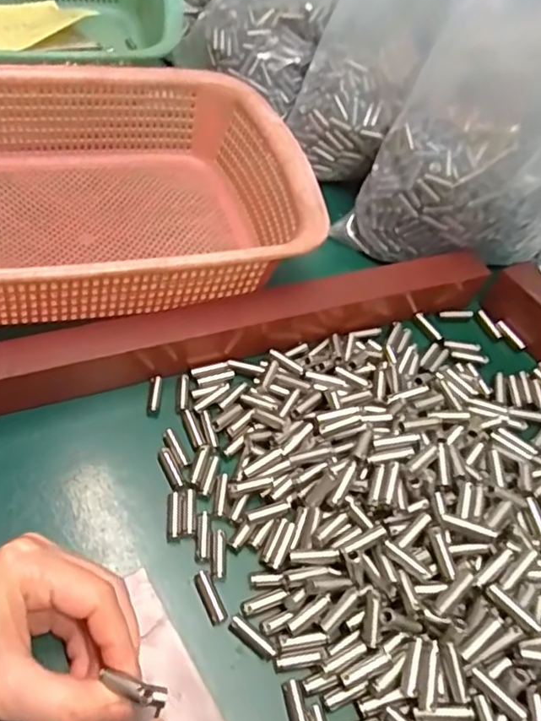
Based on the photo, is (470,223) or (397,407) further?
(470,223)

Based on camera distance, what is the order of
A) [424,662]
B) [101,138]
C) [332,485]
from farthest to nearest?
[101,138]
[332,485]
[424,662]

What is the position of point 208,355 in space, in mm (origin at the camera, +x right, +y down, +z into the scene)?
(-44, -5, 382)

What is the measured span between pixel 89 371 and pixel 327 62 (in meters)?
0.321

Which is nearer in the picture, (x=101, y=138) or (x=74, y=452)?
(x=74, y=452)

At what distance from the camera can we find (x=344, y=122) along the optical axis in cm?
47.4

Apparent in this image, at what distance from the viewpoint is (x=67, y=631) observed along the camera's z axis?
26.5 cm

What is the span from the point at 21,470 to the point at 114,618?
0.377ft

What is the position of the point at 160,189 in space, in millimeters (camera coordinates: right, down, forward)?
(-94, -142, 469)

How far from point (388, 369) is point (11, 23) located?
473 mm

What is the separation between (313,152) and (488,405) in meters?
0.250

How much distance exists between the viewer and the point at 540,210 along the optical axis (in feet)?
1.455

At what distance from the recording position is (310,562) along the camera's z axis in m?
0.311

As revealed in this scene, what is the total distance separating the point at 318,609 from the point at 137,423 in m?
0.141

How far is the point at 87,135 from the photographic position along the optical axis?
0.461m

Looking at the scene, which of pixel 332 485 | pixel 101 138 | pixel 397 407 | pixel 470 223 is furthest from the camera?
pixel 101 138

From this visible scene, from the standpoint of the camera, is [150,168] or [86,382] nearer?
[86,382]

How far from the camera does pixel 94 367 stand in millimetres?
335

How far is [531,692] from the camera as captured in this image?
28.3 centimetres

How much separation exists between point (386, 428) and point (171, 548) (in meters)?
0.142

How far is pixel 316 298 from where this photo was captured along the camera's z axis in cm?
39.0

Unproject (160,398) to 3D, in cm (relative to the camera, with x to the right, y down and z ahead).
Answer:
(-7.2, 2.2, 36.2)

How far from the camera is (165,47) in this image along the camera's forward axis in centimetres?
46.1
